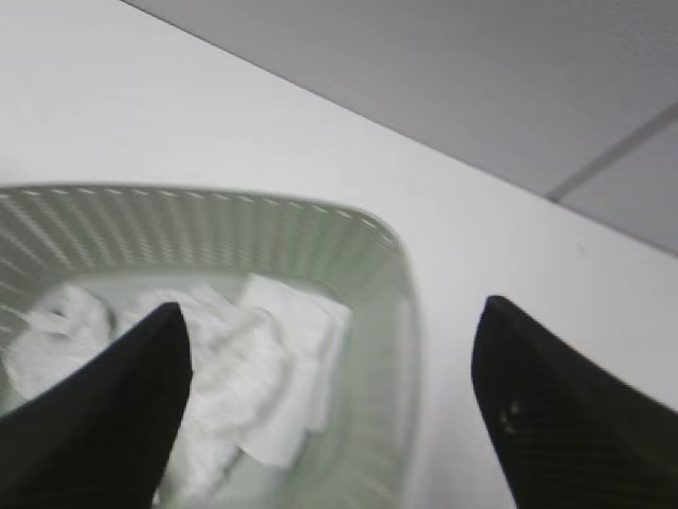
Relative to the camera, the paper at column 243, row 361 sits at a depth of 0.268 metres.
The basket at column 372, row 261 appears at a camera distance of 0.233 metres.
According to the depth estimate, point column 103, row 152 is 0.316 metres from the camera.
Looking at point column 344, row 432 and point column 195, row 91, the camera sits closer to point column 344, row 432.
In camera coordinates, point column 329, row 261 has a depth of 0.265 metres.
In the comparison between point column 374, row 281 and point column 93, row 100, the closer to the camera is point column 374, row 281.
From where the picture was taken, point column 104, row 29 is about 0.344 metres away.
